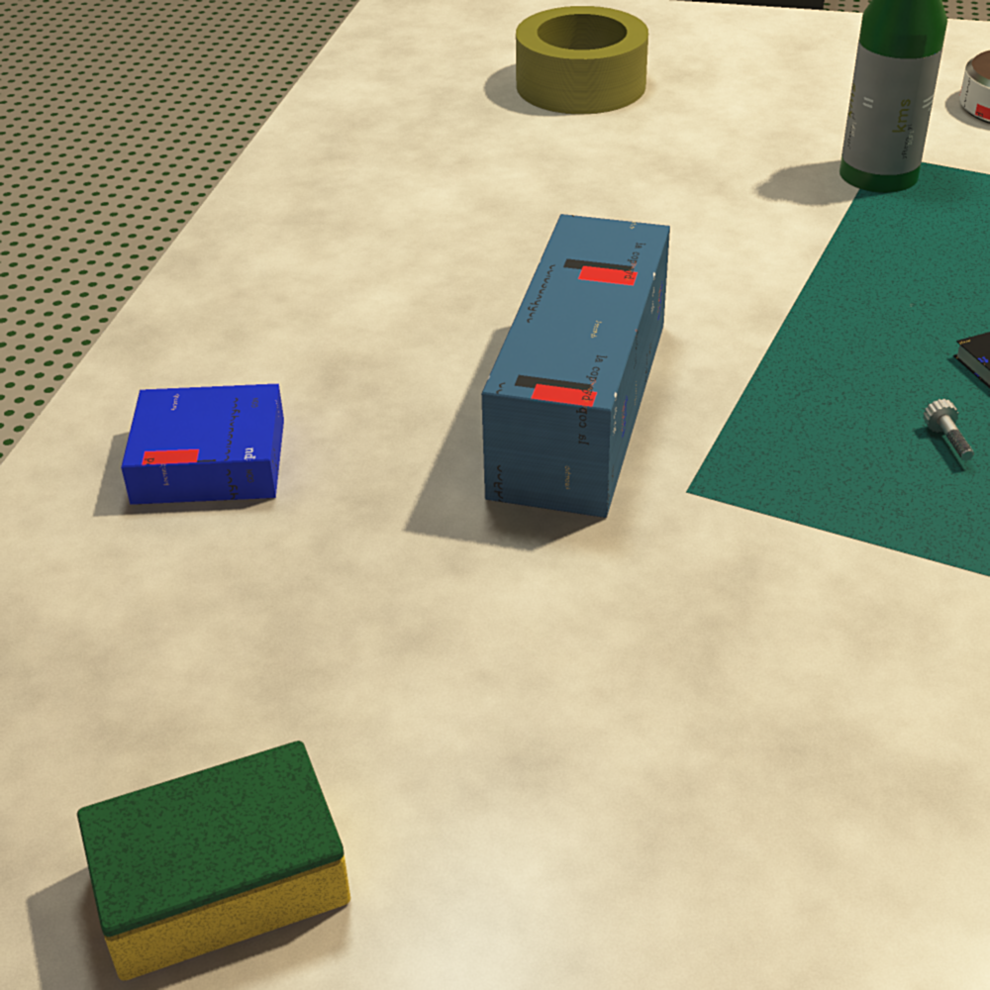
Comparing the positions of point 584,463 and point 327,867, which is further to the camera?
point 584,463

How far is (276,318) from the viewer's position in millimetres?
970

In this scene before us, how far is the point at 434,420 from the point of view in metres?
0.880

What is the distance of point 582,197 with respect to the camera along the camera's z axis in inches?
42.82

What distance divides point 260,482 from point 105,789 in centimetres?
21.3

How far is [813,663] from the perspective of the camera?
0.720 meters

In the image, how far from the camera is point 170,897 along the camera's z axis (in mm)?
578

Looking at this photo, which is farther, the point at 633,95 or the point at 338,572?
the point at 633,95

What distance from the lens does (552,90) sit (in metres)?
1.188

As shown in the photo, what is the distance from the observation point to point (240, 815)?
0.608m

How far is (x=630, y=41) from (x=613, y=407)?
540mm

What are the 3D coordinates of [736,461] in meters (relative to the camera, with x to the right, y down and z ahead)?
(0.141, -0.019, 0.842)

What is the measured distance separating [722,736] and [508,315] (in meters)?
0.380

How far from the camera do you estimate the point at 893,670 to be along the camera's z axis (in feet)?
2.346

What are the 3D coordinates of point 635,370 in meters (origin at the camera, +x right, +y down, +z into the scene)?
(0.081, -0.072, 0.834)

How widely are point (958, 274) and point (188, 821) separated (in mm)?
661

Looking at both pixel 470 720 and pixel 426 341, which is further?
pixel 426 341
